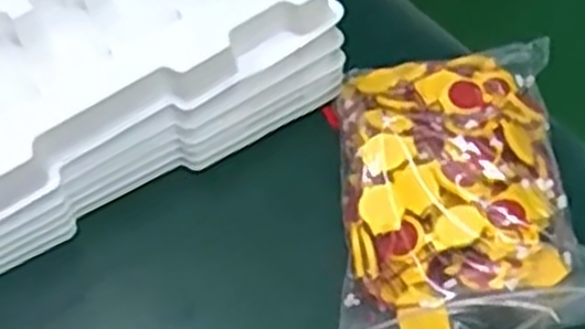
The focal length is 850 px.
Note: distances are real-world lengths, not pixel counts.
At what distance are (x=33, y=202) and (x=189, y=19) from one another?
0.110 metres

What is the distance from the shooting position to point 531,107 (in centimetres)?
40.7

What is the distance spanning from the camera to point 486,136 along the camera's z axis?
14.96 inches

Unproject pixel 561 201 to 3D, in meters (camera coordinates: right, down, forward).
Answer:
(0.119, 0.016, 0.382)

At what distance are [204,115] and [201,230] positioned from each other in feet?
0.179

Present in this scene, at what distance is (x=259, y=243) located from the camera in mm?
378

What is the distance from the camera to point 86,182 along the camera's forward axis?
1.273ft

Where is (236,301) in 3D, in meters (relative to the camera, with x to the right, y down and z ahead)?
(-0.024, 0.058, 0.361)

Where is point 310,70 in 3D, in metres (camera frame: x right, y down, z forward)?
(0.009, -0.047, 0.417)

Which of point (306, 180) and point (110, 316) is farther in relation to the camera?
point (306, 180)

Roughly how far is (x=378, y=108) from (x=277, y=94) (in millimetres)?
50

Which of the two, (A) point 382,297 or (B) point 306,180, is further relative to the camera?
(B) point 306,180

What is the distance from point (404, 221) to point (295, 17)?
0.109 meters

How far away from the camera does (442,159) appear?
37.6cm

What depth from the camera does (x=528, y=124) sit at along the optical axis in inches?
15.72

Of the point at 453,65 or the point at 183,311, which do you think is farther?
the point at 453,65

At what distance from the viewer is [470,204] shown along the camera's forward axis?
1.188 feet

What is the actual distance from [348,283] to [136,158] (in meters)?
0.117

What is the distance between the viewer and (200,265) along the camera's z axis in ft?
1.215

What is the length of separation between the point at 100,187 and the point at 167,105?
52mm

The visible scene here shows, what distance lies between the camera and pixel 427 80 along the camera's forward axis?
40.7cm
